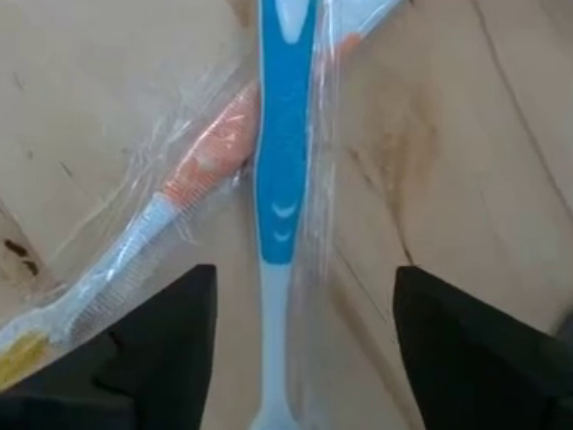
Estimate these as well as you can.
measured depth of the blue-and-white toothbrush near [286, 146] - 117 mm.
depth reading for the spot at pixel [67, 33] - 118 mm.
camera-to-spot at pixel [268, 68] distance - 116 mm.
the spot at pixel [315, 205] depth value - 133 mm.
camera depth of the spot at pixel [218, 362] - 125 mm.
camera depth of the spot at pixel [430, 124] - 142 mm.
Distance (the spot at pixel [206, 180], the blue-and-white toothbrush near [286, 146]) - 21 mm.
